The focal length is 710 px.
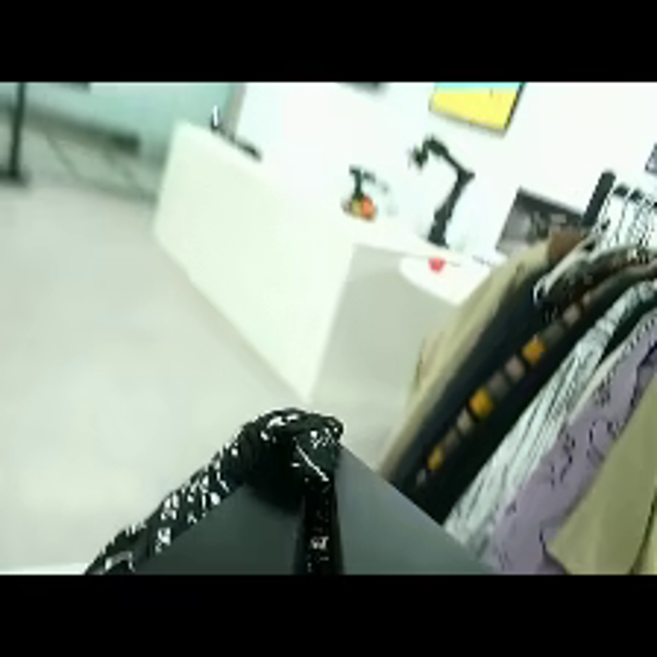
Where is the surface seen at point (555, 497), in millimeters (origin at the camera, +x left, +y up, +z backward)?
(-361, -228, -1021)

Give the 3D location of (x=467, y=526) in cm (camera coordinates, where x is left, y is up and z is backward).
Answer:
(-25.1, -29.1, -109.8)

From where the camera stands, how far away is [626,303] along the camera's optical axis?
1033 mm

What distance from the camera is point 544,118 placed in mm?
3431

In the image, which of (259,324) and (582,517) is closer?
(582,517)

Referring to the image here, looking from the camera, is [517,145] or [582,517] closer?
[582,517]

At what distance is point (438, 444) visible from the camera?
1154 millimetres

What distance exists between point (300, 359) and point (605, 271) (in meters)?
2.110

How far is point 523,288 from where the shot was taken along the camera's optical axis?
117.4 centimetres

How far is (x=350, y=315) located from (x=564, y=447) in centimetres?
201.2

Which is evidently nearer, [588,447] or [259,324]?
[588,447]

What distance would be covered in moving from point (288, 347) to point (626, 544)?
2.315 meters

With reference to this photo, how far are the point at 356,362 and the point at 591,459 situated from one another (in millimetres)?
2103

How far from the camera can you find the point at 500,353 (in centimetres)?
114.0

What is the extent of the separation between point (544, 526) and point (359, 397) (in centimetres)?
214.4

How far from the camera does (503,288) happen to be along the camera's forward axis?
119.8 centimetres

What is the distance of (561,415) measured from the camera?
40.55 inches

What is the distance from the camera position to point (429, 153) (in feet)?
11.523

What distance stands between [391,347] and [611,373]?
2135 millimetres

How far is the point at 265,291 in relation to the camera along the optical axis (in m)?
3.470

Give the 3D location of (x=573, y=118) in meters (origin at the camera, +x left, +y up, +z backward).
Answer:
(-1.251, 1.040, -3.308)
